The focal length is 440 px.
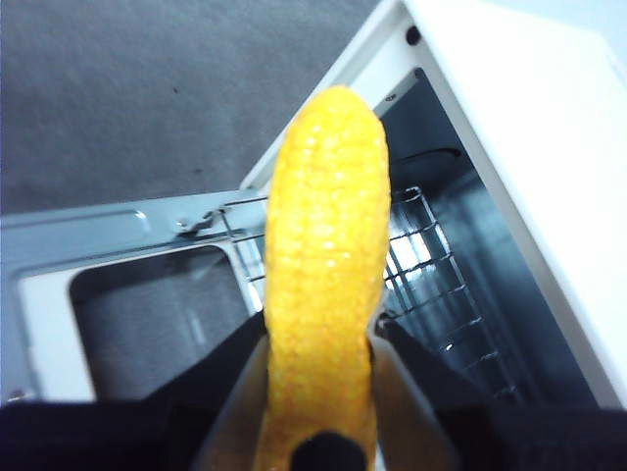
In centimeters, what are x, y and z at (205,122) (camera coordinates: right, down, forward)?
(-9.2, -8.8, 35.0)

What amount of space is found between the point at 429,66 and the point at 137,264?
0.619 feet

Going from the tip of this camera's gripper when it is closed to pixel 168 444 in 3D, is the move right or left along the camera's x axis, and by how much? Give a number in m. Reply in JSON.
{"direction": "left", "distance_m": 0.021}

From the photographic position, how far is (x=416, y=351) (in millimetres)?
102

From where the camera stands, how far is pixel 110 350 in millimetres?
247

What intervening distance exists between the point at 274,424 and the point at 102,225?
6.68 inches

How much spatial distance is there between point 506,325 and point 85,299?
33.0 cm

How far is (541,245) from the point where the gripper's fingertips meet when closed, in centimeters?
8.6

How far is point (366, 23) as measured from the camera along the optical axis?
20.9cm

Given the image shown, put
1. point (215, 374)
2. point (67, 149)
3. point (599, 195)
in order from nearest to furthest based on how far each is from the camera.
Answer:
point (215, 374)
point (599, 195)
point (67, 149)

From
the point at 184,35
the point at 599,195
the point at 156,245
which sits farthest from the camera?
the point at 184,35

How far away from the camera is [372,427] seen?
110mm

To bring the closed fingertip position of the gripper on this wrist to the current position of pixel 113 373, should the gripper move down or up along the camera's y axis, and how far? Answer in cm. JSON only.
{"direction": "down", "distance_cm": 5.0}

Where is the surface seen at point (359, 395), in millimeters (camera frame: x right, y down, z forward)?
(9, 39, 107)

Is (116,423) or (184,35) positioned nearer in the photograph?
(116,423)

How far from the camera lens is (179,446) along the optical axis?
6.5 cm

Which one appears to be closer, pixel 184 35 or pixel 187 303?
pixel 187 303

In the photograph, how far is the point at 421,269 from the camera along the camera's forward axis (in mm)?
405

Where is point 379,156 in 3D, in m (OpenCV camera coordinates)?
(0.015, -0.019, 0.111)

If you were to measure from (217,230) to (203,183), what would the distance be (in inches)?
2.42

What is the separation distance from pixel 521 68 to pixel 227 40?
289 mm

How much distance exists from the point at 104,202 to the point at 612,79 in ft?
1.07

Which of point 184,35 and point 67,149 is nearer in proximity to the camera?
point 67,149

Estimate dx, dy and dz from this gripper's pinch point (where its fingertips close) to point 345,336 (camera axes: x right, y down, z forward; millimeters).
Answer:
(6, -1, -28)

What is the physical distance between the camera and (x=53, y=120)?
0.28 metres

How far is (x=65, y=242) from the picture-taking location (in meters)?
0.22

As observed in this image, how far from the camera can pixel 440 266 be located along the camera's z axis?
420 millimetres
